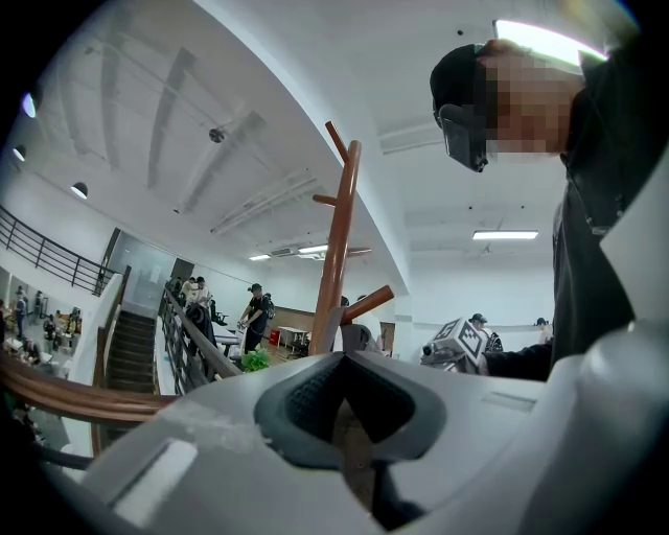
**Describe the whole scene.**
A gripper is in the foreground of a large white-walled indoor space, with a brown branched stand just beyond it. A person in a dark cap stands close by on the right, near a device with a black-and-white marker pattern. On the left are a staircase and railings, with other people in the background and on a lower level.

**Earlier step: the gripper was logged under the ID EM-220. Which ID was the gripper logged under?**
The gripper was logged under the ID EM-220.

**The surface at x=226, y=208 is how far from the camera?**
11.2 feet

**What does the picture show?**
A fisheye view over a gripper shows a brown branched stand, with a person in a dark cap and dark top at the right.

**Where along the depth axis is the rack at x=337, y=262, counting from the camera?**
0.7 feet

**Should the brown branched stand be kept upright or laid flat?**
Upright

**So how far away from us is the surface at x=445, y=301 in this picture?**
10.5 feet

